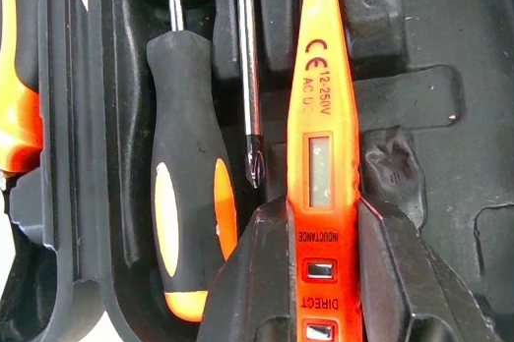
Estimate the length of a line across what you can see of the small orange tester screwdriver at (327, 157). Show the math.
Physical span ≈ 1.7 cm
Edge pixels: (288, 158), (359, 157)
Apparent span = sqrt((359 - 288)^2 + (158 - 157)^2) = 71 px
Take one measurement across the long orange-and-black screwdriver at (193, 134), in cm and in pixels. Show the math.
Physical span ≈ 1.8 cm
Edge pixels: (154, 138), (221, 132)
Apparent span = sqrt((221 - 154)^2 + (138 - 132)^2) = 67 px
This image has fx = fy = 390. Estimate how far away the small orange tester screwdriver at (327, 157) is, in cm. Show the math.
Distance from the camera = focal length * physical span / apparent span = 390 * 1.7 / 71 = 9.3 cm
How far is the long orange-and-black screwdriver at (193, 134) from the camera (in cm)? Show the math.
Distance from the camera = focal length * physical span / apparent span = 390 * 1.8 / 67 = 10.5 cm
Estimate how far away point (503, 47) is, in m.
0.115
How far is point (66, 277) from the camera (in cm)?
10.2
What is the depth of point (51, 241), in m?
0.103
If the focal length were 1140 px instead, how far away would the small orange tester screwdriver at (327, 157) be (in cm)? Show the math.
Distance from the camera = focal length * physical span / apparent span = 1140 * 1.7 / 71 = 27.3 cm
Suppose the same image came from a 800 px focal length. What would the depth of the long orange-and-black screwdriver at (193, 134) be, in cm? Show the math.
Distance from the camera = focal length * physical span / apparent span = 800 * 1.8 / 67 = 21.5 cm
